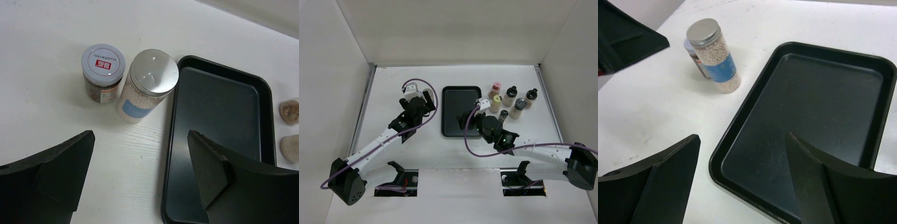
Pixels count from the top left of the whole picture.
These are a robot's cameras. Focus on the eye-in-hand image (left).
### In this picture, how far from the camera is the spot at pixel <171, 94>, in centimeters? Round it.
Roughly 38 centimeters from the viewpoint.

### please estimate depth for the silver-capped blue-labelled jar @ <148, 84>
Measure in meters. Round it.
It's 0.21 meters away.

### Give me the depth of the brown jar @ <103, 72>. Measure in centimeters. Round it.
That's 25 centimeters.

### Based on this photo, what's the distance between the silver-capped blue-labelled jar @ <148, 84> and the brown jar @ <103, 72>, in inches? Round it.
About 3 inches.

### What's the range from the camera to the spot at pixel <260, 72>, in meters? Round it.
Looks like 0.47 meters.

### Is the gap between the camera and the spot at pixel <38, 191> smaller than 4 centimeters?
No.

